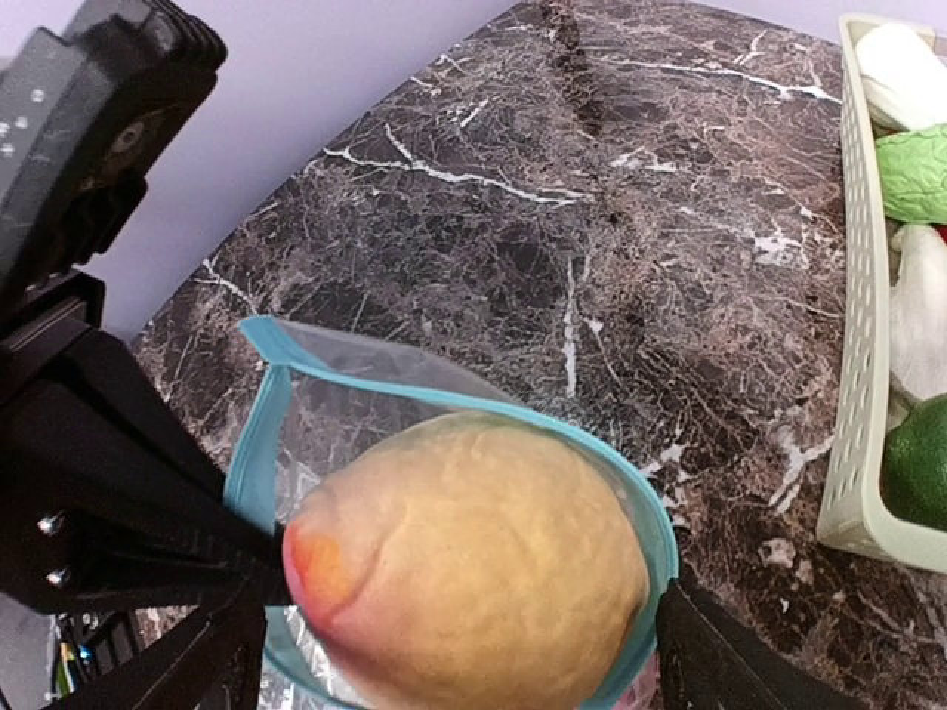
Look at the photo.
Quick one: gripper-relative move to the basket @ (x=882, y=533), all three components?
0.11 m right / 0.00 m up / 0.01 m forward.
